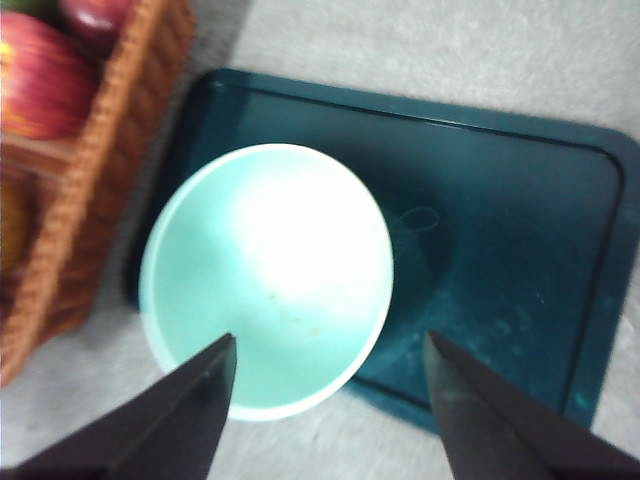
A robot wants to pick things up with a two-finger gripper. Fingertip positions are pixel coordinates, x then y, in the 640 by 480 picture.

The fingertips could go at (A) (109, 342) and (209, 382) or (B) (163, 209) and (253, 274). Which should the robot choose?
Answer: B

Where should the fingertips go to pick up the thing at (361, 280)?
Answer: [[295, 248], [323, 144]]

